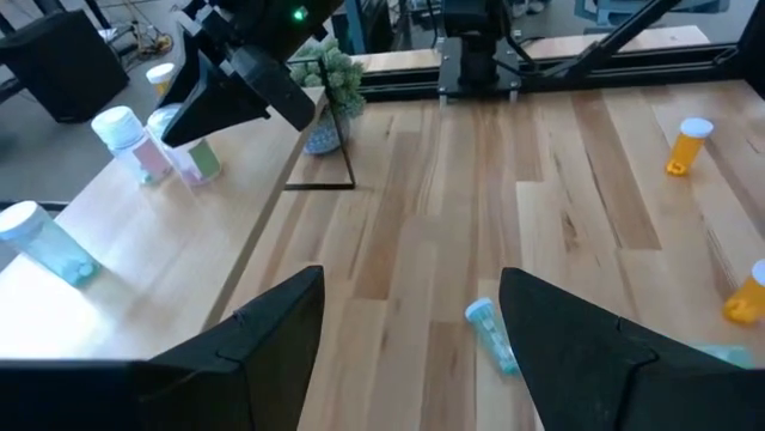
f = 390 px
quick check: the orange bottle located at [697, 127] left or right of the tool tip The answer is right.
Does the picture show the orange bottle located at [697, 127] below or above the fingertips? In the picture, the orange bottle located at [697, 127] is above the fingertips.
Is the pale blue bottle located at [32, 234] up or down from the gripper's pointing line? The gripper should go down.
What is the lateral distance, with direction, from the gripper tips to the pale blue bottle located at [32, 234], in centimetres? That's 23.5 cm left.
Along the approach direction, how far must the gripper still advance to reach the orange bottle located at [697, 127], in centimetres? 31.2 cm or so.
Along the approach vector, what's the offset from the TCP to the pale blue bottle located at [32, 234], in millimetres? About 128 mm, forward only.
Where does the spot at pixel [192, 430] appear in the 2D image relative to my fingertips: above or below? The spot at pixel [192, 430] appears below the fingertips in the 2D image.
